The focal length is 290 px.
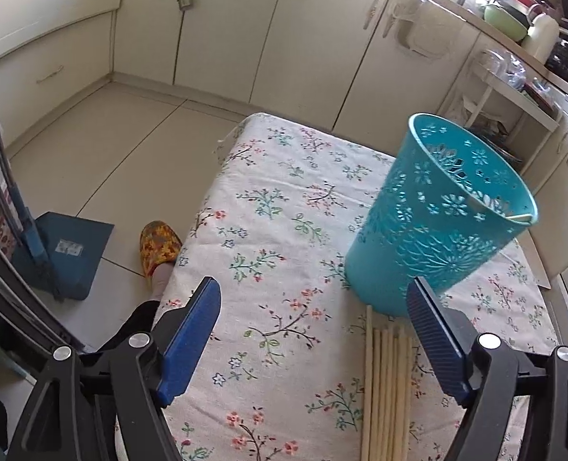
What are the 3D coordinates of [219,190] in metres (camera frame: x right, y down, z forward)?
(-0.069, -0.043, 0.310)

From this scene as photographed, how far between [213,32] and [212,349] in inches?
44.75

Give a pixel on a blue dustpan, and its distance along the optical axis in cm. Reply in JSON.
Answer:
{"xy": [61, 252], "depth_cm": 59.3}

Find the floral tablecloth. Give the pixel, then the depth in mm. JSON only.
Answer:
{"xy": [276, 228], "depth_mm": 300}

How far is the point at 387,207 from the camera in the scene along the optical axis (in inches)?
8.37

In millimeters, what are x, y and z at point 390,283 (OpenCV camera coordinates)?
(88, 46, 233)

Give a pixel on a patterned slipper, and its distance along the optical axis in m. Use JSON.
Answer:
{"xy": [160, 245], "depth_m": 0.657}

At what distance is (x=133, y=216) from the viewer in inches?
30.01

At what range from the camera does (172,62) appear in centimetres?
103.8

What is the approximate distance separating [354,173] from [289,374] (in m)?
0.287

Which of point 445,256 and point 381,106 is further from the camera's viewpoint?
point 381,106

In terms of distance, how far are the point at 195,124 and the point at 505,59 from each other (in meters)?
1.182

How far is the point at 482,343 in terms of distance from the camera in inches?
2.50

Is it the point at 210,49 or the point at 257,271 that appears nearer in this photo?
the point at 257,271

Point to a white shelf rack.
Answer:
(510, 104)

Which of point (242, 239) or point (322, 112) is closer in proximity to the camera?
point (242, 239)

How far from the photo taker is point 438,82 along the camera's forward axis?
89.9 centimetres

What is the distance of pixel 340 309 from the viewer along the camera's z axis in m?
0.258

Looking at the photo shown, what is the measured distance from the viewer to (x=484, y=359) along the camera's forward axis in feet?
0.199

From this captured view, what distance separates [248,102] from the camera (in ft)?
3.768

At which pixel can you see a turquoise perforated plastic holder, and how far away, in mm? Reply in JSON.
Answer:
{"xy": [441, 214], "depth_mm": 167}

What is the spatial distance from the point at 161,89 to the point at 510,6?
1669 mm
